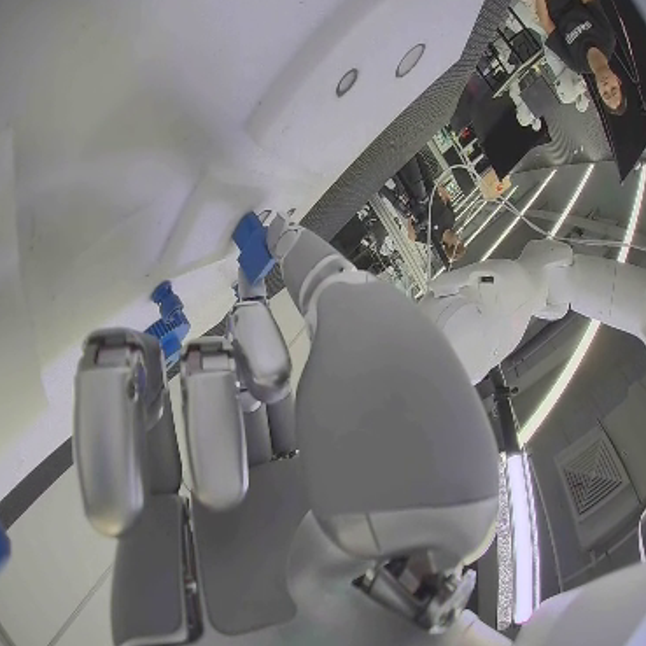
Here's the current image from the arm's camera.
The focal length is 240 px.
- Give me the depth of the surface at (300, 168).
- 13.2 centimeters.
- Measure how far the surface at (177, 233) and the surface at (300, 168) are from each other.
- 7.9 centimeters.
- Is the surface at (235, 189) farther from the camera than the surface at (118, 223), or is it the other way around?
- The surface at (235, 189).
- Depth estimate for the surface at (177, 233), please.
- 9.2 centimeters.
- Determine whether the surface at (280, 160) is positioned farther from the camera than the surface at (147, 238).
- Yes.
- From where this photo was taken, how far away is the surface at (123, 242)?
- 6.6 centimeters.
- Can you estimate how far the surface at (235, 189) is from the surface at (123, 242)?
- 5.4 centimeters.
